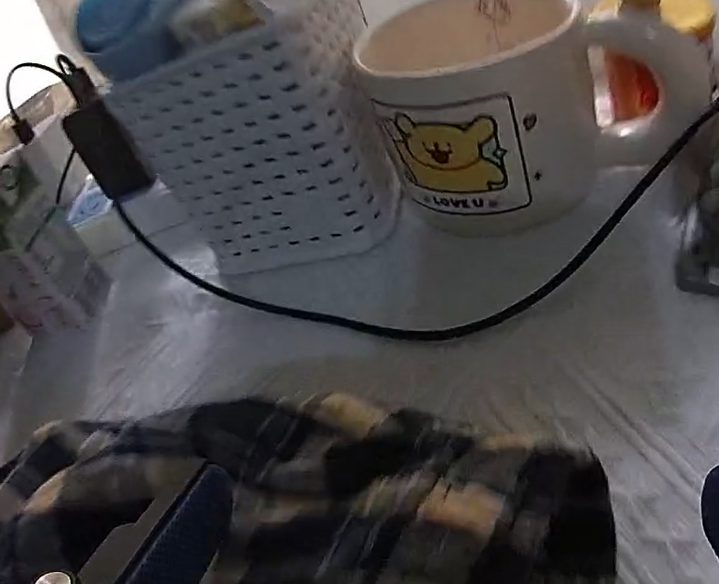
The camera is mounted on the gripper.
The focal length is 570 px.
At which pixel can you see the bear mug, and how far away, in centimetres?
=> x=481, y=106, 18.9 cm
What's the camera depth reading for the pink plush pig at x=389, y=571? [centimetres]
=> I can't see the pink plush pig here.
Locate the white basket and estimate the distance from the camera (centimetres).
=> x=253, y=134, 21.6 cm
